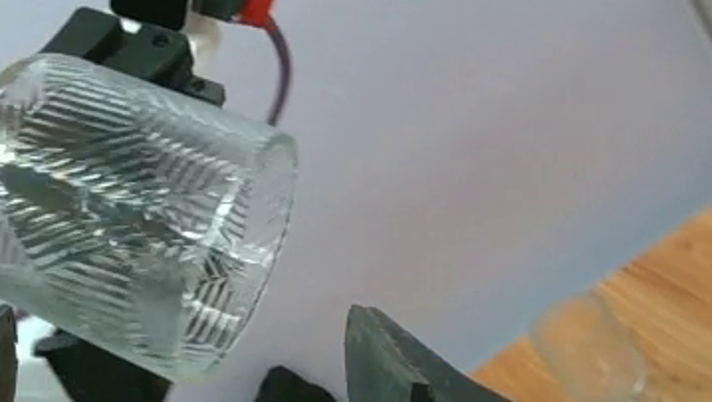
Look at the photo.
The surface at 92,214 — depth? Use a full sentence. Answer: Relative to the camera, the surface at 92,214 sits at a depth of 182 millimeters.
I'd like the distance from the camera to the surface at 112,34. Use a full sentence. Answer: The distance from the camera to the surface at 112,34 is 345 millimeters.
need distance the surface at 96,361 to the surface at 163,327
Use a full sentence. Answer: As the crow flies, the surface at 96,361 to the surface at 163,327 is 268 millimeters.
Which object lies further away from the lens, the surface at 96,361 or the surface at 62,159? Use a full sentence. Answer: Looking at the surface at 96,361 and the surface at 62,159, the one further back is the surface at 96,361.
